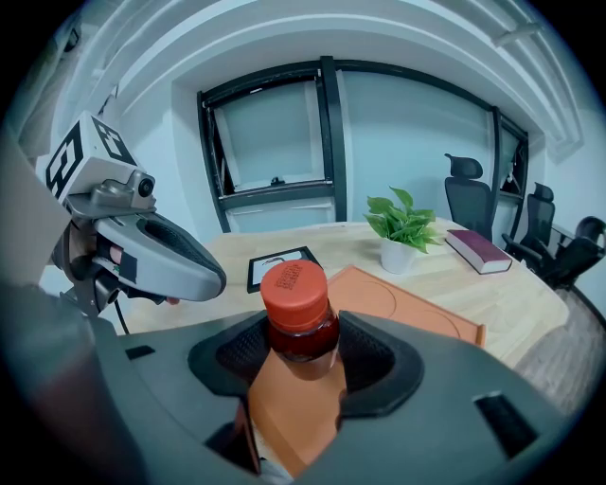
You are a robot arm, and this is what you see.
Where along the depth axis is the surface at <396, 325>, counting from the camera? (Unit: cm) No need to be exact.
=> 6 cm
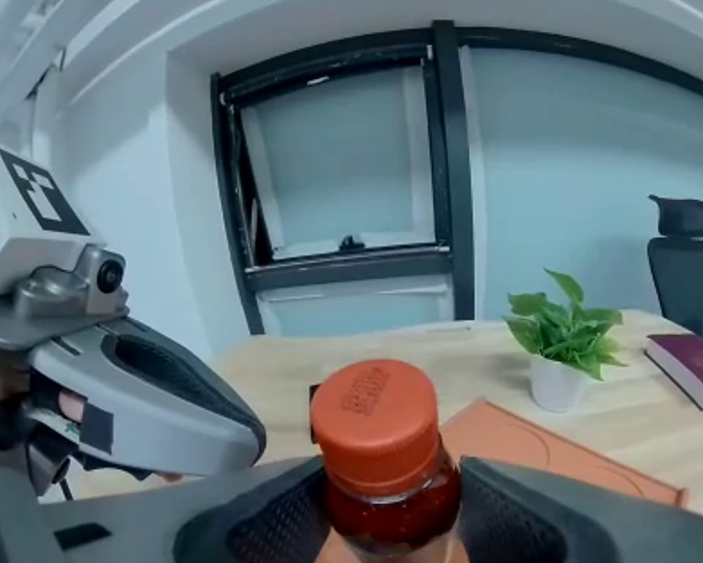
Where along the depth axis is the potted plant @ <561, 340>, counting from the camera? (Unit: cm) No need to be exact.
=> 31 cm
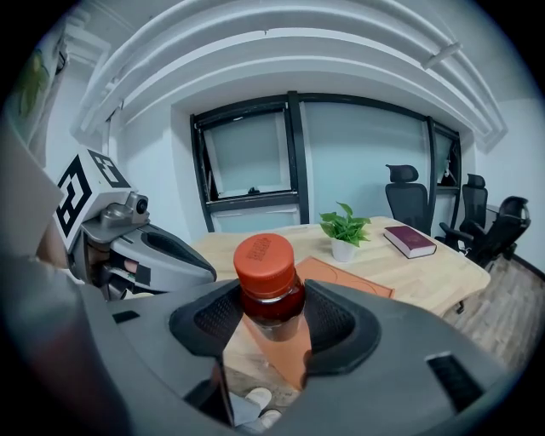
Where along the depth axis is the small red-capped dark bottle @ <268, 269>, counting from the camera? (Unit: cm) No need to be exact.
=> 6 cm
